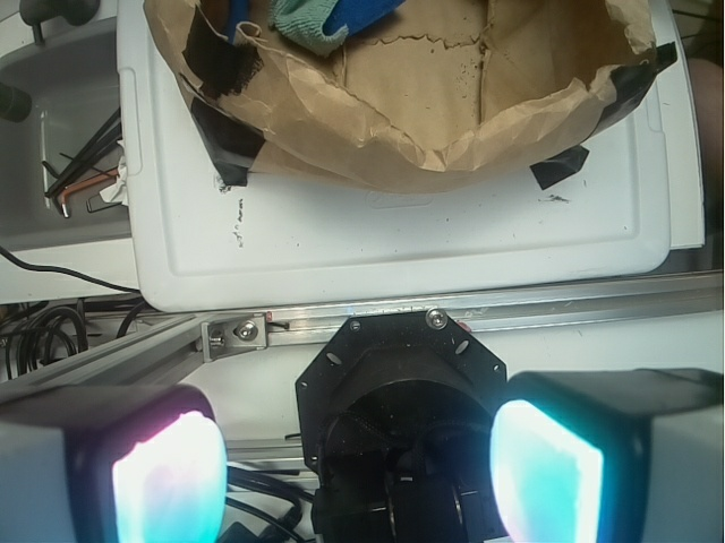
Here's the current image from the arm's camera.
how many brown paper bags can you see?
There is one brown paper bag.
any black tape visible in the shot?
Yes, there's black tape.
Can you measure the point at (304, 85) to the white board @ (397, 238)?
The distance is about 13.5 cm.
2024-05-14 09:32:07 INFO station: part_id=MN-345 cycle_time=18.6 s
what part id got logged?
The logged part id is MN-345.
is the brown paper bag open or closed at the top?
The paper bag is open.
